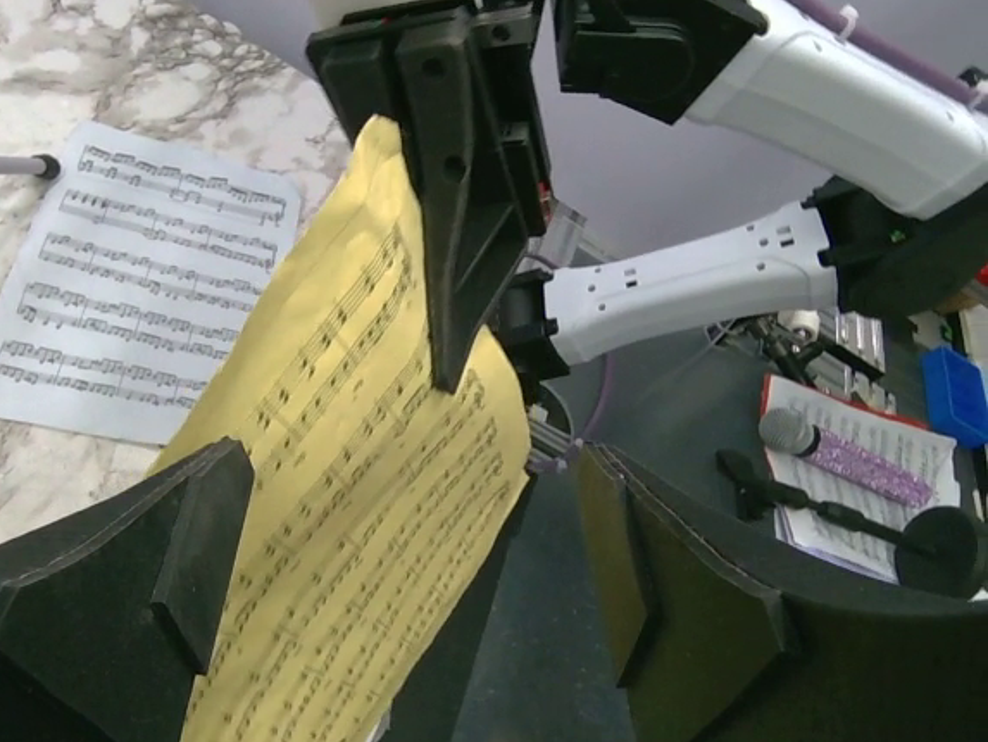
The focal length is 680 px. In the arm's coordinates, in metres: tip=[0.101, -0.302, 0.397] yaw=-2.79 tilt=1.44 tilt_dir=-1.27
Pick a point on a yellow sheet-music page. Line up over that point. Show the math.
Yellow sheet-music page: at (392, 478)
Where the gripper would land: (298, 584)
Error right in the picture ≈ 0.030 m
Error up in the picture ≈ 0.041 m
Picture right, in the arm's axes = (cos(yaw), sin(yaw)) = (cos(-2.79), sin(-2.79)) = (-0.939, -0.344)
Picture up, in the arm's axes = (-sin(yaw), cos(yaw)) = (0.344, -0.939)
Move = error right × picture right + error up × picture up = 0.030 × (-0.939, -0.344) + 0.041 × (0.344, -0.939) = (-0.014, -0.049) m
New position = tip + move = (0.101, -0.302) + (-0.014, -0.049) = (0.087, -0.351) m
Distance to move = √((-0.014)² + (-0.049)²) = 0.051 m
Lined up already (within 0.02 m)? 0.051 ≥ 0.02, so no
